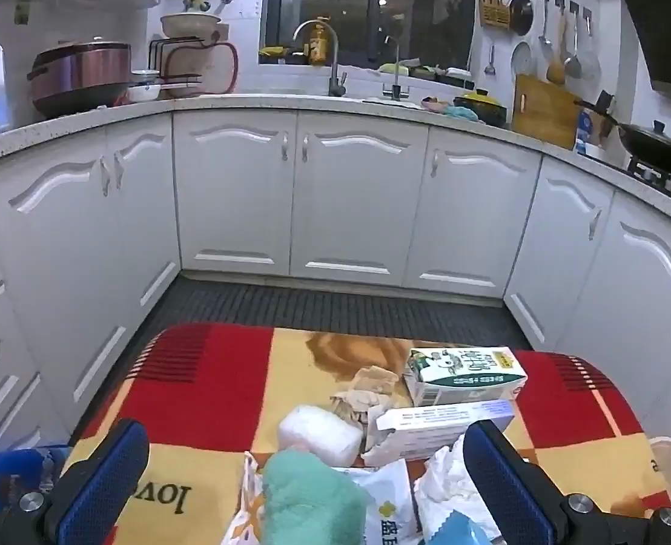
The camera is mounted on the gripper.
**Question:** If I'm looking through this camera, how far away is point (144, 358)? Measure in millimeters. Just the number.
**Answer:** 342

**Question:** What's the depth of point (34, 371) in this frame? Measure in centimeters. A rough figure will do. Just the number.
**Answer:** 55

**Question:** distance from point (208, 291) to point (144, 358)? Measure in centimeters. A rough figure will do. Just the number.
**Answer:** 113

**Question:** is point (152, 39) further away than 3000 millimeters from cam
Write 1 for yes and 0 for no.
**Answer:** 0

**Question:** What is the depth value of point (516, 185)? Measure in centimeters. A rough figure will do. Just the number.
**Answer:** 130

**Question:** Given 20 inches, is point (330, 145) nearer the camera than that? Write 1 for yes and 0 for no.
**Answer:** 0

